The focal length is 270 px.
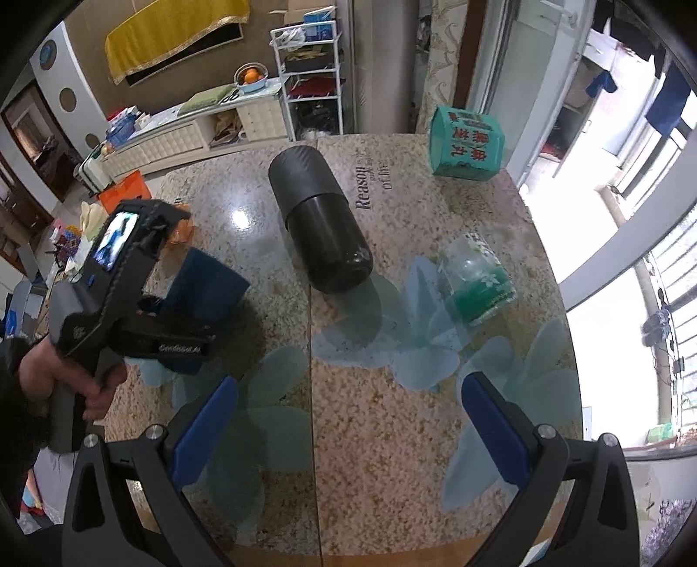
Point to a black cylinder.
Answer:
[320,223]

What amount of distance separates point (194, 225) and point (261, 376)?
25.3cm

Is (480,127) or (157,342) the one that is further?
(480,127)

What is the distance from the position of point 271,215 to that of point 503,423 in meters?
0.34

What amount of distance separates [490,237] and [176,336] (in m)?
0.36

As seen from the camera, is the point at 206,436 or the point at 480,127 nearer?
the point at 206,436

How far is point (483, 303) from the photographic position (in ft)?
0.73

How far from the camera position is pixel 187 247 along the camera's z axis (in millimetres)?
328

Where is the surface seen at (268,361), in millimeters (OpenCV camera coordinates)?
(-87, 67, 263)

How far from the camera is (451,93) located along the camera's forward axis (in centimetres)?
99.9

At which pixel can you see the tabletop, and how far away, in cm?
[392,419], 23.6 cm

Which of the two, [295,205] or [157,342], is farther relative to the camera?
[295,205]

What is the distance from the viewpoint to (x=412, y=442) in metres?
0.23

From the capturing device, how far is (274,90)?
1127 mm

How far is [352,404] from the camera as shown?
0.800 ft

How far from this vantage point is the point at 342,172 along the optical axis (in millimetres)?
365

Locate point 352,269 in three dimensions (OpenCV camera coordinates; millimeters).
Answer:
(0, -25, 241)

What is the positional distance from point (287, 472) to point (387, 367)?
5.83 inches

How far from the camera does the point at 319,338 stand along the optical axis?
0.890 feet
